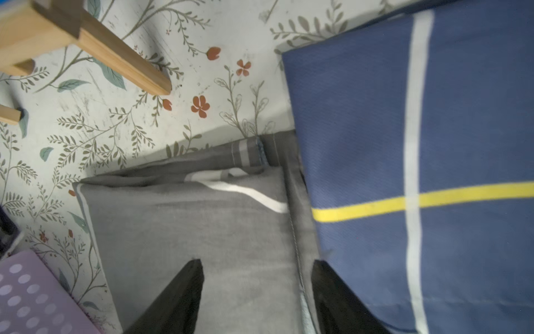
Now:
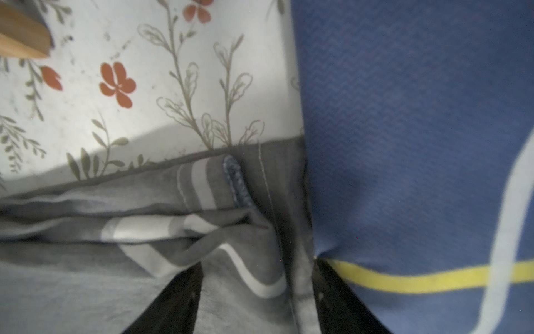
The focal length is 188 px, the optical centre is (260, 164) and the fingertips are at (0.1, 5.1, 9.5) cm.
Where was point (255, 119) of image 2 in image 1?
[270, 120]
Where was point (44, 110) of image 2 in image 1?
[159, 121]
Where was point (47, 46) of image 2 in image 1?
[169, 89]
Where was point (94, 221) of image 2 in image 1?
[181, 174]
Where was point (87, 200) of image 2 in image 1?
[181, 162]
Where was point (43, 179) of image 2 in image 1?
[149, 161]
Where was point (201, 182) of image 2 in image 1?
[243, 150]
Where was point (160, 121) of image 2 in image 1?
[220, 124]
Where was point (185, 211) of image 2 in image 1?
[232, 165]
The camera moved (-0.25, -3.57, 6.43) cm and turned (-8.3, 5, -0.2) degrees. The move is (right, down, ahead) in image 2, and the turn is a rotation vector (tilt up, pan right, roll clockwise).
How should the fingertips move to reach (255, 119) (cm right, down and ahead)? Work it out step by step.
In image 1: (270, 120)
Lens distortion: small, but non-square pixels can throw off triangulation
Depth ~ 7.7 cm
Right of the camera = (x - centre x) * depth / focal length = (255 - 260) * 7.7 / 188 = -0.2 cm
Down from the camera = (y - centre y) * depth / focal length = (119 - 164) * 7.7 / 188 = -1.8 cm
From the fingertips = (right, down, depth) - fingertips = (-0.2, -1.8, 7.7) - (0.1, 5.1, 9.5) = (-0.3, -6.9, -1.8) cm
Between the fingers? no
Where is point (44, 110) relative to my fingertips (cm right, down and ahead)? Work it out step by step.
In image 1: (159, 121)
Lens distortion: small
Without the rotation = (159, 121) rotated by (8.3, -5, 0.2) degrees = (131, 87)
Parallax in x = 131 - 44 = 87 px
Pixels from centre = 131 - 260 = -129 px
Depth = (focal length * move right - pixels from centre * move ahead) / parallax = (188 * (-0.25) - (-129) * 6.43) / 87 = (-47 - (-829.47)) / 87 = 782.47 / 87 = 9.0 cm
Right of the camera ~ -10.4 cm
Down from the camera ~ -2.4 cm
From the fingertips = (right, down, depth) - fingertips = (-10.4, -2.4, 9.0) - (0.1, 5.1, 9.5) = (-10.5, -7.5, -0.5) cm
Between the fingers? no
